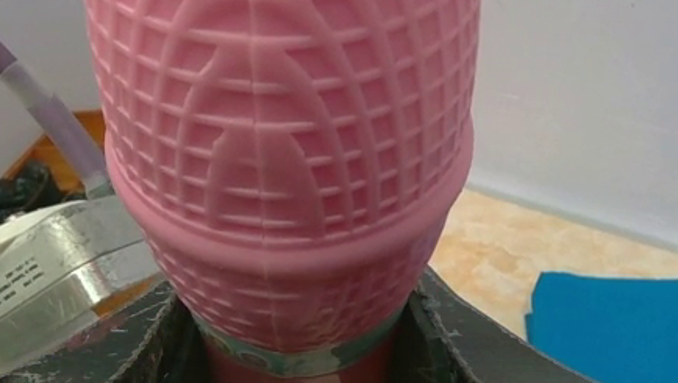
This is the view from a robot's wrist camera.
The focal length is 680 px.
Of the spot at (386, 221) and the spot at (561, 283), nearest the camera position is the spot at (386, 221).
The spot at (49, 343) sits 15 centimetres from the camera.
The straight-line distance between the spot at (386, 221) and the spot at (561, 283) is 46 centimetres.
